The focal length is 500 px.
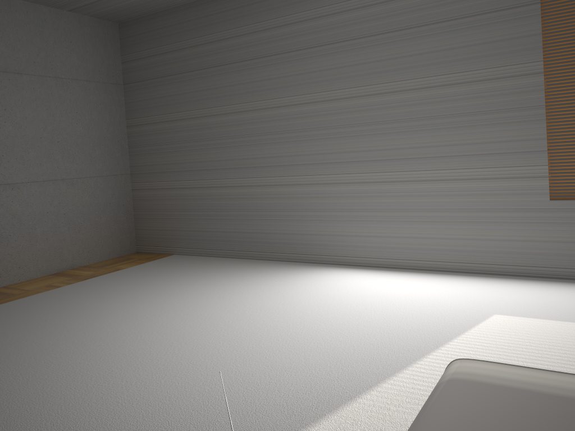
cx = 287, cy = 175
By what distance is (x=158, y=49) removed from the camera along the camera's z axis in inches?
252

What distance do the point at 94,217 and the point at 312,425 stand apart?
4.89 metres

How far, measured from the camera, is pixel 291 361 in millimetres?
2867

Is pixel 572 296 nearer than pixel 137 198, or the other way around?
pixel 572 296

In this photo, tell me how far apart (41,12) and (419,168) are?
183 inches

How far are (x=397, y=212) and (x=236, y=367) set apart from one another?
2.55 m

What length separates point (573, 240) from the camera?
13.4ft

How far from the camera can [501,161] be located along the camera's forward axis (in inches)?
171

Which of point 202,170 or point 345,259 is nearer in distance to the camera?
point 345,259

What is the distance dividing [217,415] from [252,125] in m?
3.78

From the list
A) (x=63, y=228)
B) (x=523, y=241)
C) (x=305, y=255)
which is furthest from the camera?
(x=63, y=228)

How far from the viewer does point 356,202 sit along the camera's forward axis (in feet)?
16.7

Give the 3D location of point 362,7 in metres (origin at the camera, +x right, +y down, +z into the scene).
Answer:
(0.74, -1.66, 4.91)

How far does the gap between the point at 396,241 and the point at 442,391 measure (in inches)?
141

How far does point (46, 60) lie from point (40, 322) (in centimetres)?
327

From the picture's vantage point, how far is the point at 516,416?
120 cm

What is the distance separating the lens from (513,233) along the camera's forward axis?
14.2ft

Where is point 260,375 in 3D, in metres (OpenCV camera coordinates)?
(-0.15, 1.09, 2.72)

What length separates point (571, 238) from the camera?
4102 mm

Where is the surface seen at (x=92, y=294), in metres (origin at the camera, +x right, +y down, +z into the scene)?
(-1.85, 1.13, 4.70)

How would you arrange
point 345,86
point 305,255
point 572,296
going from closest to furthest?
point 572,296
point 345,86
point 305,255

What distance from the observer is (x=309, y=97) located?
529cm

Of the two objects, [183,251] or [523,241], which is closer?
[523,241]
